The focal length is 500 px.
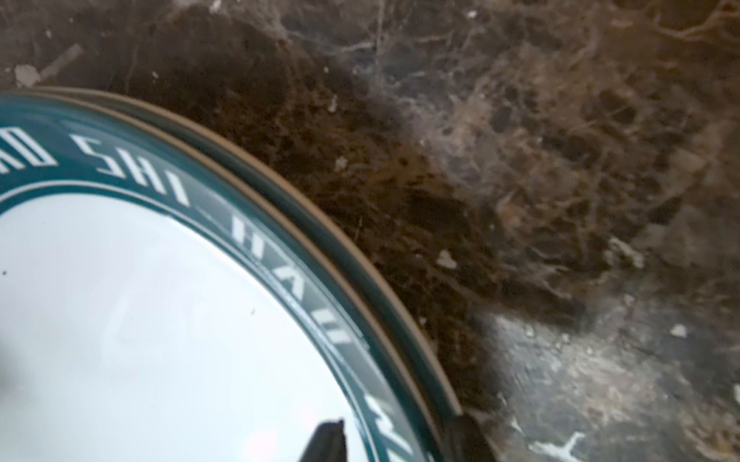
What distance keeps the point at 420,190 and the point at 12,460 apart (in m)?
0.17

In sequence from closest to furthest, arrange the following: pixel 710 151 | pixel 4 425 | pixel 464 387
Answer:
pixel 710 151, pixel 464 387, pixel 4 425

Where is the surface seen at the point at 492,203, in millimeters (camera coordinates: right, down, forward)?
(28, -6, 111)

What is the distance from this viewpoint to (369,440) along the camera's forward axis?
0.407 ft

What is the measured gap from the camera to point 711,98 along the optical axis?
89 mm

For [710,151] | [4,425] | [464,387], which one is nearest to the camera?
[710,151]

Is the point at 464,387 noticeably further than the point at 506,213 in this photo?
Yes

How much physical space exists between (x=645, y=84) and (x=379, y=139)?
57 millimetres

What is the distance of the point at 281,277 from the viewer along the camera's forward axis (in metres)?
0.11

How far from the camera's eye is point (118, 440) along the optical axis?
0.564ft

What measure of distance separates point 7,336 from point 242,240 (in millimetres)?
108

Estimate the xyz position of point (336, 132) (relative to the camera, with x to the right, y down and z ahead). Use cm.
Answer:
(-0.8, -2.3, 11.8)

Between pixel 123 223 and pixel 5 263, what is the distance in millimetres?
50

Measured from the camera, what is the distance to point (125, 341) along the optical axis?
0.15 metres

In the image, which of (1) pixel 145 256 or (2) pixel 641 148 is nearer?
(2) pixel 641 148

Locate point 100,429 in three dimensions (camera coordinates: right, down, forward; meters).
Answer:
(-0.085, 0.058, 0.173)

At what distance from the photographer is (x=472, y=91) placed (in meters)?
0.10

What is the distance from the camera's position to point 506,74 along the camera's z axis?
10.0 cm

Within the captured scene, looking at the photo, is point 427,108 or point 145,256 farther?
point 145,256

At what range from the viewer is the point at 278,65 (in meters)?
0.12

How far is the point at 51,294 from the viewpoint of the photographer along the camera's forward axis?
0.15m

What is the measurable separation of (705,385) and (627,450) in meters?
0.02
